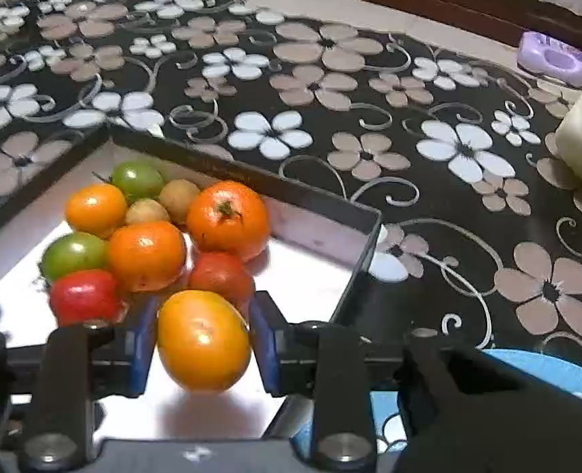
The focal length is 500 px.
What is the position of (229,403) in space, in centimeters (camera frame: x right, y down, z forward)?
(-2.4, 7.3, 20.9)

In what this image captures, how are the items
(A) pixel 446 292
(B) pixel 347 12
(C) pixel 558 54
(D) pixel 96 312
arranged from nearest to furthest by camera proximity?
(D) pixel 96 312 < (A) pixel 446 292 < (C) pixel 558 54 < (B) pixel 347 12

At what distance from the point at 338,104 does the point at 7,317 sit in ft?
0.911

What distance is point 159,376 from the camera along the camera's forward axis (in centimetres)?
21.4

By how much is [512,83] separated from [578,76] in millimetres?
1151

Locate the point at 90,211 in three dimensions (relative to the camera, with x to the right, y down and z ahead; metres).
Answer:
(-0.103, -0.012, 0.245)

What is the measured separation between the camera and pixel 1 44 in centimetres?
43.5

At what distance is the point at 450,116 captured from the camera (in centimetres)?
37.6

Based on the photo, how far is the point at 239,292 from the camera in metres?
0.223

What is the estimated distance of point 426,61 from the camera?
44.1 centimetres

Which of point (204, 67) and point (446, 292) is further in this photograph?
point (204, 67)

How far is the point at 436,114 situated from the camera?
0.377 m

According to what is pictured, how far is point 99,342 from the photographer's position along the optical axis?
0.095 m

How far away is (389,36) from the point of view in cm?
46.8

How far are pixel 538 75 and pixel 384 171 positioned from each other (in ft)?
4.319

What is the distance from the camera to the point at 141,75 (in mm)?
395

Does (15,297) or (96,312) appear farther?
(15,297)

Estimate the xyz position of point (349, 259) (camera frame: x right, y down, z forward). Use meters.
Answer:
(0.030, 0.012, 0.261)

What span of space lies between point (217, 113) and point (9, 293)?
7.93 inches

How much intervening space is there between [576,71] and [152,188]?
57.60 inches

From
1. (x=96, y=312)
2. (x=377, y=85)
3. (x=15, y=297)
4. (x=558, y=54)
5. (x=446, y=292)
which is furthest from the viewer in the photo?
(x=558, y=54)

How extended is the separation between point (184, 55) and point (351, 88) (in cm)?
15.4

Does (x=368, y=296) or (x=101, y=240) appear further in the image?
(x=368, y=296)
